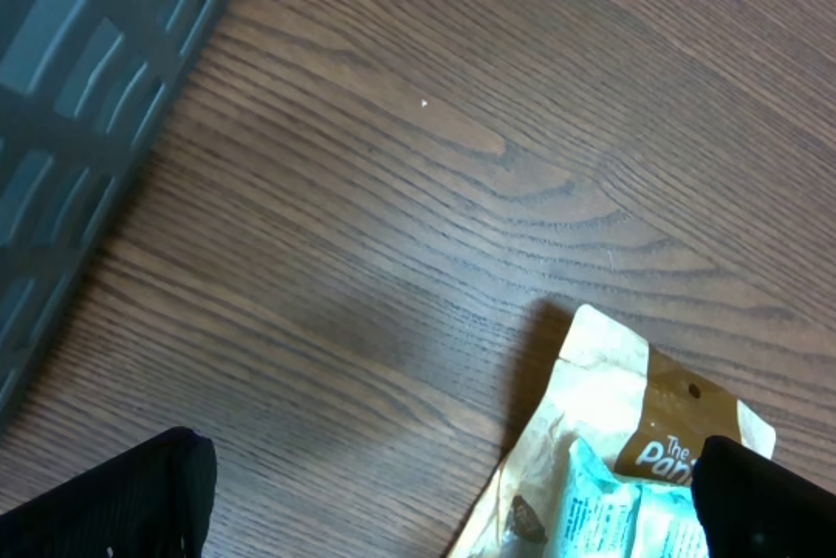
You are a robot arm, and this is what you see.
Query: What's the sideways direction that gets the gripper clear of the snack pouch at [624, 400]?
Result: left
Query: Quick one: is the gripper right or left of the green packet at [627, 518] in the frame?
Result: left
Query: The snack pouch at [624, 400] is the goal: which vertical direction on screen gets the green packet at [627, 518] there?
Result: up
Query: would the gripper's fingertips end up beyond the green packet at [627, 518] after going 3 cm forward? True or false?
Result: false
